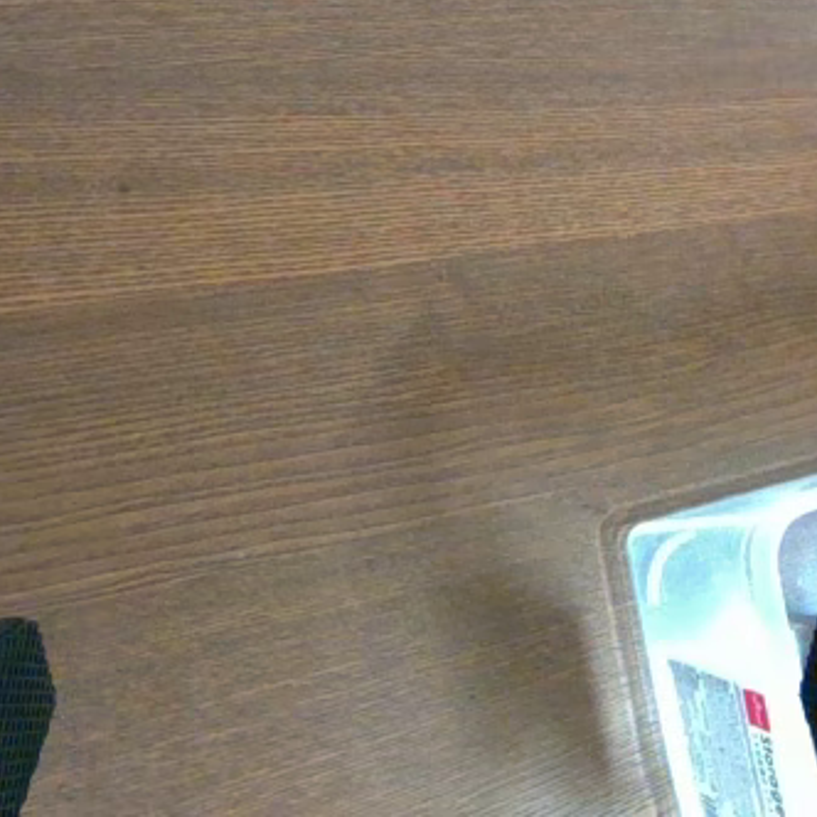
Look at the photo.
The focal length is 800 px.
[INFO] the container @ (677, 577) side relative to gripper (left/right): right
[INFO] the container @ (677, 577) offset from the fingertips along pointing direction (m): 0.166
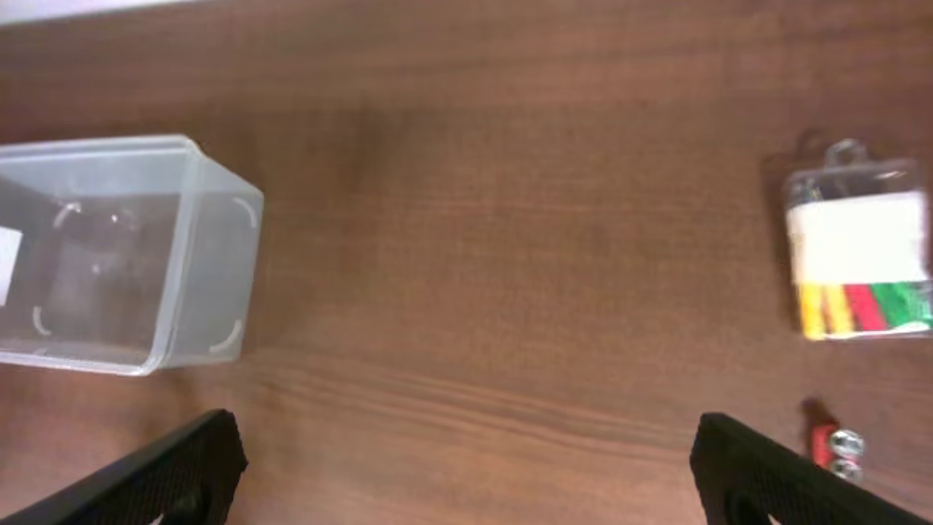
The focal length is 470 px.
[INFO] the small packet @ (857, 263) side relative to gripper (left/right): right
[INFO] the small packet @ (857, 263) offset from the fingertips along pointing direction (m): 0.187
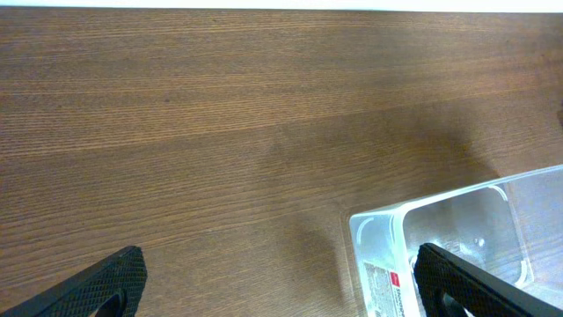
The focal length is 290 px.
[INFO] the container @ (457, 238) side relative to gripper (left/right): right
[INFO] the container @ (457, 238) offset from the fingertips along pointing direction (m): 0.234
